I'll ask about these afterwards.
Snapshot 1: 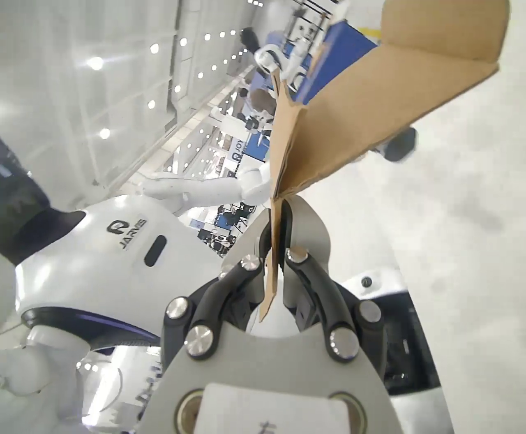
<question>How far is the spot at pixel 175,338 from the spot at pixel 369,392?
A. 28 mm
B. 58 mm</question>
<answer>B</answer>
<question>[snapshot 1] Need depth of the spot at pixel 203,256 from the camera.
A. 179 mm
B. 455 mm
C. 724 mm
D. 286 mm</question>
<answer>B</answer>
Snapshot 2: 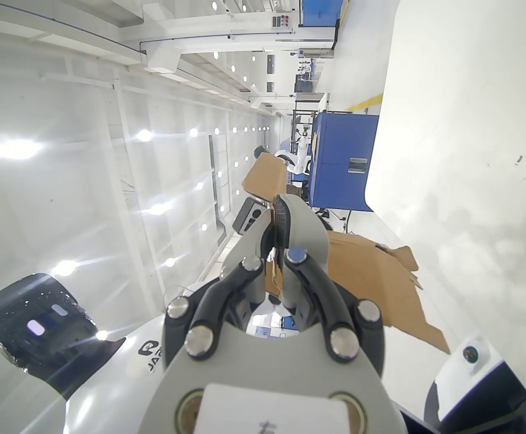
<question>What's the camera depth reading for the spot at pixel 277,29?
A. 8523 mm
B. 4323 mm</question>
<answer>B</answer>
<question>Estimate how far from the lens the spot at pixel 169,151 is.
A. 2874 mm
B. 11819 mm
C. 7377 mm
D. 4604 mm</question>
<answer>D</answer>
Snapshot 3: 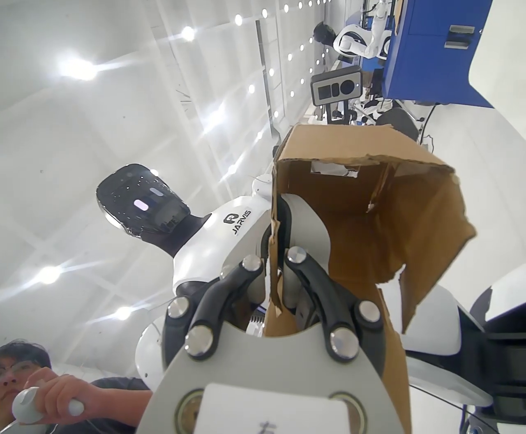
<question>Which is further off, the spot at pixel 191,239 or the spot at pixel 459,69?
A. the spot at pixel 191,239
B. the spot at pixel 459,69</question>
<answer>B</answer>
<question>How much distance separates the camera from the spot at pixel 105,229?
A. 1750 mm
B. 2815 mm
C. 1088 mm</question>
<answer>B</answer>
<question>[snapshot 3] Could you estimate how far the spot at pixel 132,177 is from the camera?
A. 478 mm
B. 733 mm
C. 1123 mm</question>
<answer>A</answer>
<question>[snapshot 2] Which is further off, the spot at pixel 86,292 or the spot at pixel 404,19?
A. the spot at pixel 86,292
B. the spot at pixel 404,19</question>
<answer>A</answer>
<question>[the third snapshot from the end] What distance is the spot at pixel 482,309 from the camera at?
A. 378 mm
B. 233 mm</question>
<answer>B</answer>
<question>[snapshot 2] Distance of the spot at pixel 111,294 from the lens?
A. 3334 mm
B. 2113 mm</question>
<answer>A</answer>
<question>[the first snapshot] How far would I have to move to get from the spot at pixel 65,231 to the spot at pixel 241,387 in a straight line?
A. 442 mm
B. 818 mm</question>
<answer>A</answer>
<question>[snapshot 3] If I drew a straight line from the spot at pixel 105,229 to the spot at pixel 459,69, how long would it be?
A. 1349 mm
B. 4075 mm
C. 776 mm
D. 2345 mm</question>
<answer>B</answer>
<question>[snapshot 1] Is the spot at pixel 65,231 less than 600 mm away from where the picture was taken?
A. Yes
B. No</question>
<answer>A</answer>
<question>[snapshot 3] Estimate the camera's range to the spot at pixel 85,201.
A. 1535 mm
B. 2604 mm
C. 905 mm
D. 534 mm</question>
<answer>B</answer>
